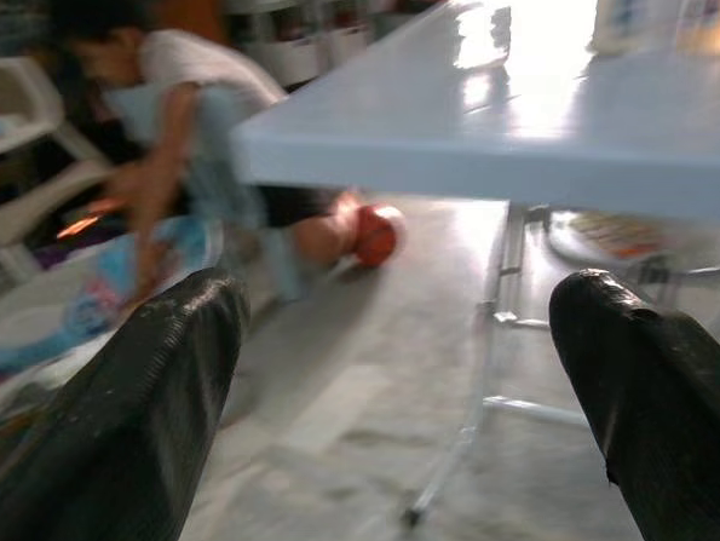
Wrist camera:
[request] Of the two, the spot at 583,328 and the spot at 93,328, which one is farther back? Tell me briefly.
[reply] It's the spot at 93,328.
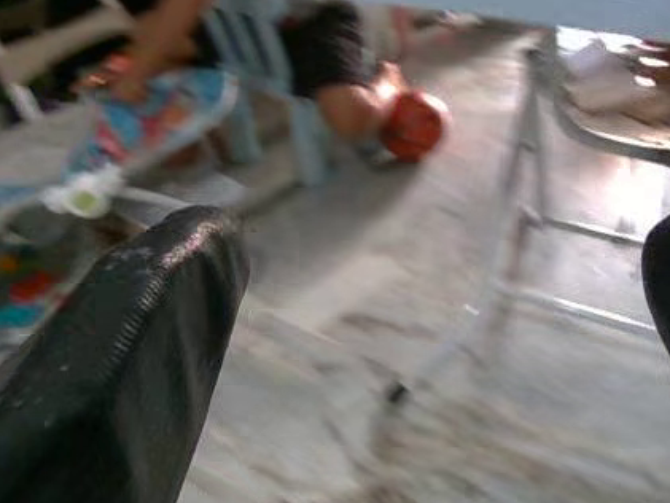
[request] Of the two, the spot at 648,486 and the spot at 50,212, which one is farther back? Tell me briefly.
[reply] It's the spot at 50,212.
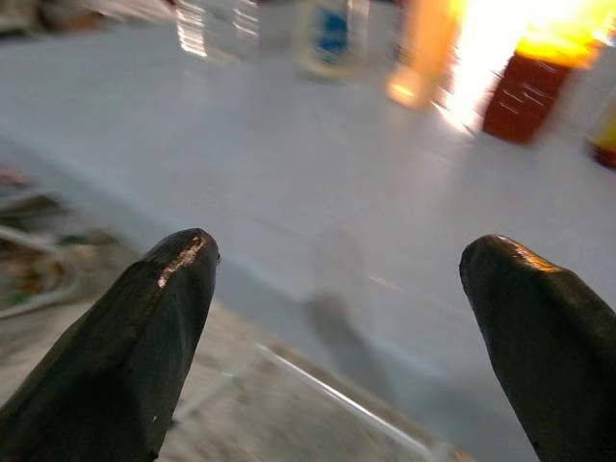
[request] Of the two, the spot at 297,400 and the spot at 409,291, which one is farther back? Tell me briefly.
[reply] It's the spot at 297,400.
